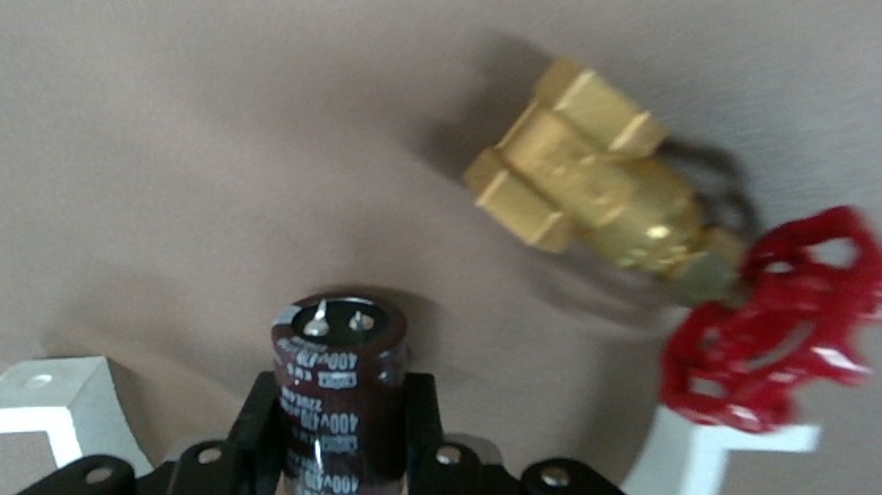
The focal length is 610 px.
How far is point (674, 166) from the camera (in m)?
0.140
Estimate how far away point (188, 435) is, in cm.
17.7
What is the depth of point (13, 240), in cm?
16.2
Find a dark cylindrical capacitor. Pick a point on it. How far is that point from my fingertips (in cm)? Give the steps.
Where the fingertips would meet: pixel (343, 430), depth ≈ 16.4 cm
Dark cylindrical capacitor: pixel (340, 342), depth ≈ 13.2 cm
Ahead = object depth − fingertip depth = 13.2 − 16.4 = -3.2 cm
Right of the fingertips ≈ 0.1 cm
Down from the fingertips ≈ -3.1 cm
Distance = √(ahead² + right² + down²) = √((-3.2)² + 0.1² + (-3.1)²) = 4.5 cm
